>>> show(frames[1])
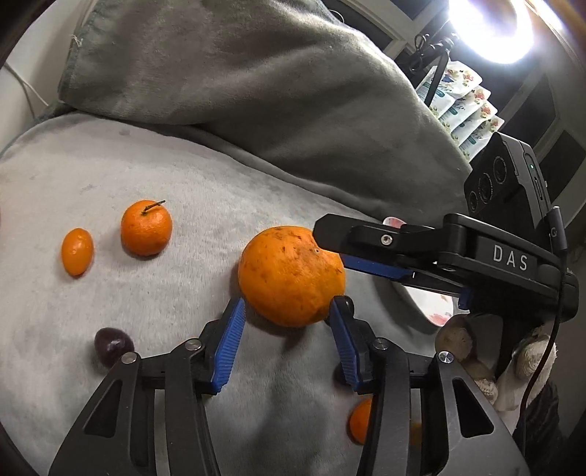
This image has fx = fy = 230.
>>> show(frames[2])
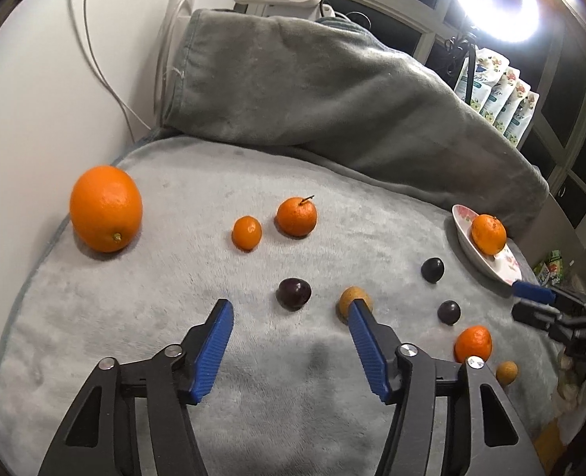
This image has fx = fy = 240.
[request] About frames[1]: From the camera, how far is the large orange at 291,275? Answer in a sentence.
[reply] Looking through the camera, the large orange at 291,275 is about 4.8 inches away.
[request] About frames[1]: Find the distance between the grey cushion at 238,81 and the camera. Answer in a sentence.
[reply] The picture puts the grey cushion at 238,81 at a depth of 6.8 inches.
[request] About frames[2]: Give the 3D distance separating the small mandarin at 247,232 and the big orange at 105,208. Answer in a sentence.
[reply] The direct distance between the small mandarin at 247,232 and the big orange at 105,208 works out to 4.4 inches.
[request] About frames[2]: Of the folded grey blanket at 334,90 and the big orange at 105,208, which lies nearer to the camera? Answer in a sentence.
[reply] Between the folded grey blanket at 334,90 and the big orange at 105,208, the one closer to the camera is the big orange.
